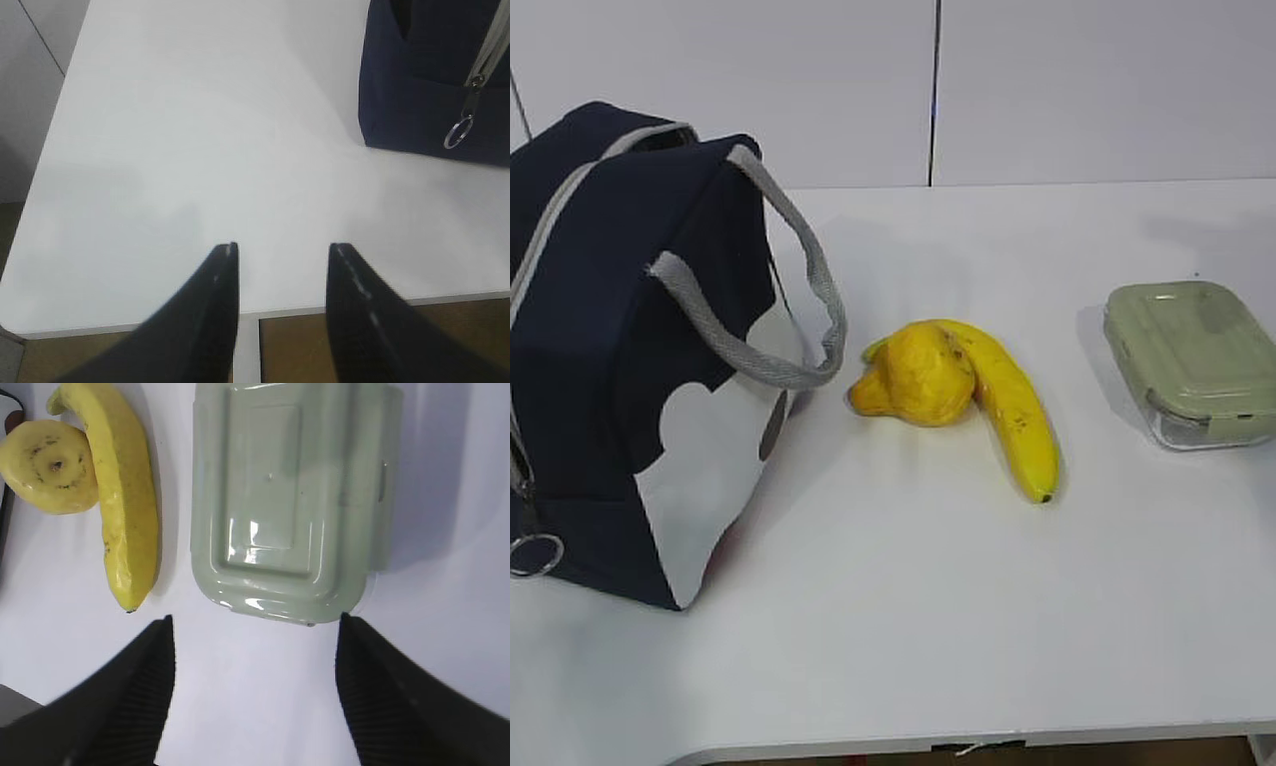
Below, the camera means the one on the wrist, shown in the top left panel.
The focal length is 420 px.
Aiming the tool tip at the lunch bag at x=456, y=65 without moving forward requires 5.2 inches to the right and 1.0 inches up.
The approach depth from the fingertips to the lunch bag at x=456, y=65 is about 8.8 inches.
